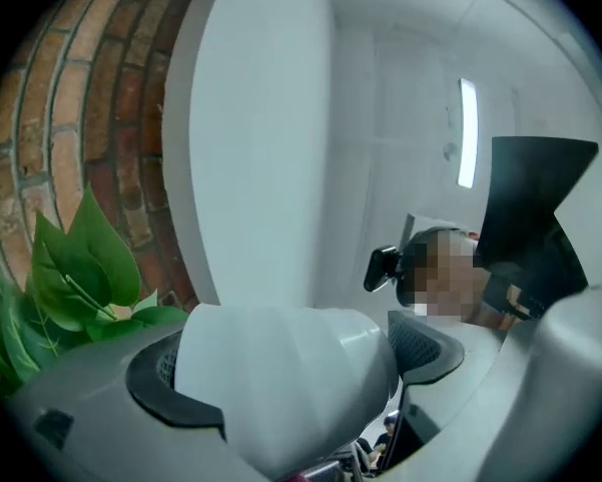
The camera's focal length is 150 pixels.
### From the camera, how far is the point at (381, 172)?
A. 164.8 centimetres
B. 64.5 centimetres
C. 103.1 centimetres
A. 164.8 centimetres

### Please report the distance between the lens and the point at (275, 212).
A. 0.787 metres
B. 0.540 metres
B. 0.540 metres

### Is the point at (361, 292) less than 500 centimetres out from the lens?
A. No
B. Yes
B. Yes

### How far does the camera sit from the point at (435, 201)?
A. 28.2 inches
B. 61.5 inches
B. 61.5 inches

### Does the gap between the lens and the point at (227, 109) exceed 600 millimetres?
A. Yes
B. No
B. No

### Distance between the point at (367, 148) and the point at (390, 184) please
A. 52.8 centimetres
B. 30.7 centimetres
A. 52.8 centimetres

